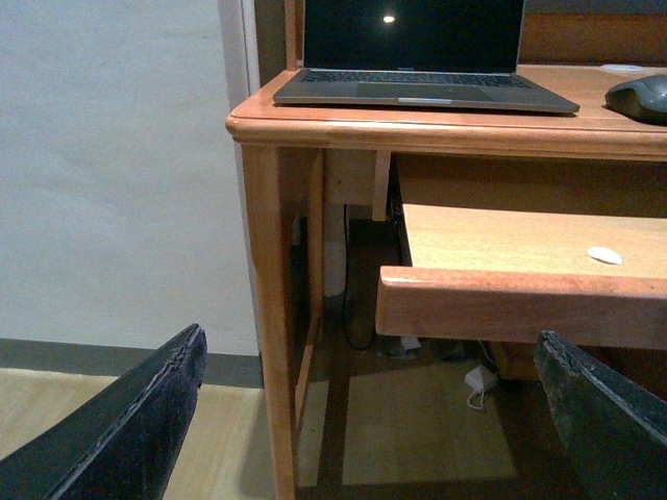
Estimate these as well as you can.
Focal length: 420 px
**Question:** Which would the camera see as farther away: pixel (330, 327) or the mouse at (638, 96)?
**Answer:** Pixel (330, 327).

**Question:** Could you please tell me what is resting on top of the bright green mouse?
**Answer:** The mouse is actually dark grey or black, not bright green, and nothing is resting on it.

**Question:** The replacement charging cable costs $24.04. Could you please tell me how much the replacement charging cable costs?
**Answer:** $24.04

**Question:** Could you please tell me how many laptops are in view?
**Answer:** One laptop.

**Question:** how far is the pull-out shelf at (500, 245) from the small white disc at (604, 255) in real life
Measure in cm.
**Answer:** Around 8.2cm.

**Question:** Is it the case that the small white disc at (604, 255) lies farther from the camera than pixel (74, 383)? Return a boolean.
**Answer:** False

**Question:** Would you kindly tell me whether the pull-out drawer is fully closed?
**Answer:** No, the drawer is pulled open.

